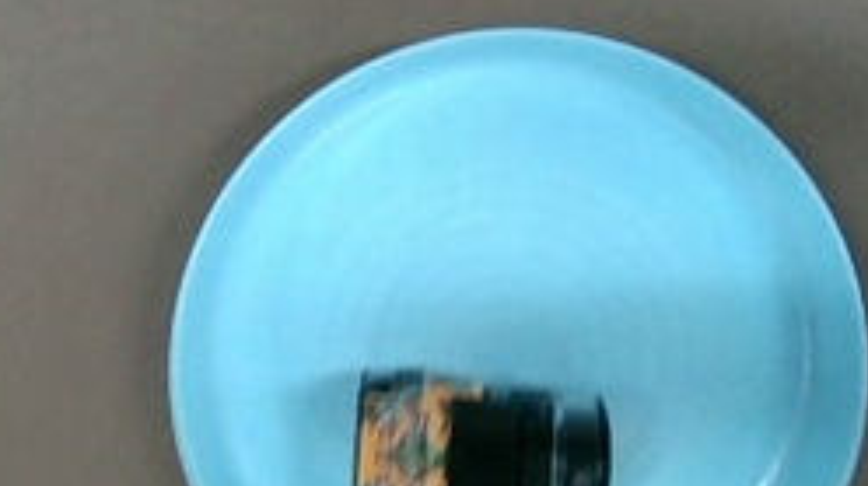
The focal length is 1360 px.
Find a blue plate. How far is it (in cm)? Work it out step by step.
Location: (537, 208)
Endpoints: (187, 468), (849, 261)
Size in the image = √((849 - 187)² + (468 - 261)²) = 694 px
Real size ≈ 18.7 cm
Depth = focal length × real size / size in the image = 1360 × 18.7 / 694 = 36.6 cm
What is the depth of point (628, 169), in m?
0.372
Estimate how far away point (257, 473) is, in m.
0.385
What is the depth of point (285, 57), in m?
0.382
